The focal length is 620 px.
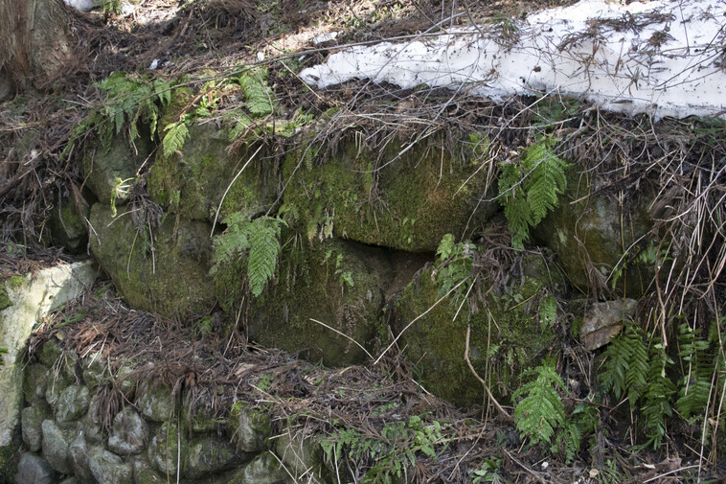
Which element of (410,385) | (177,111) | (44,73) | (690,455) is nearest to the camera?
(690,455)

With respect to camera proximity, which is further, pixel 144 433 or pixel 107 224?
pixel 107 224

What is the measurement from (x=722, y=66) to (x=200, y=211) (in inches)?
147

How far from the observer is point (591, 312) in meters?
3.46

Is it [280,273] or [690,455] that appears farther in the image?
[280,273]

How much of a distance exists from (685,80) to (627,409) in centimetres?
192

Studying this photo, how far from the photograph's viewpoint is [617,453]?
3275mm

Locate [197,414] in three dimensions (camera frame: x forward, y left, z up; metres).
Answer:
(4.23, 1.11, -1.16)

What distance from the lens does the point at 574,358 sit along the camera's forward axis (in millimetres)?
3449

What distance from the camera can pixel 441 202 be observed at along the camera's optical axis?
3846 mm

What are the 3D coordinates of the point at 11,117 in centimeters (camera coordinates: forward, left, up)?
(630, 348, 123)

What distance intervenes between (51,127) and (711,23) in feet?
18.3

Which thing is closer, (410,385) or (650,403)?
(650,403)

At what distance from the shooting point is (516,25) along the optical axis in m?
4.06

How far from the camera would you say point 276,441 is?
152 inches

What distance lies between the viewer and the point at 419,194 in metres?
3.95

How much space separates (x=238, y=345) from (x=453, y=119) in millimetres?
2300

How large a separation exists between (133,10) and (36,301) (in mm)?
3533

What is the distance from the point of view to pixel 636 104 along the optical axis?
3.63 m

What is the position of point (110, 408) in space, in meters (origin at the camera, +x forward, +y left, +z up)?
(4.61, 1.84, -1.22)

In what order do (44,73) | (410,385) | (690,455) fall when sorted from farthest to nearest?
(44,73) > (410,385) > (690,455)

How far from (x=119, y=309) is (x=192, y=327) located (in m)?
0.83

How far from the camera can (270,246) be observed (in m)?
4.26
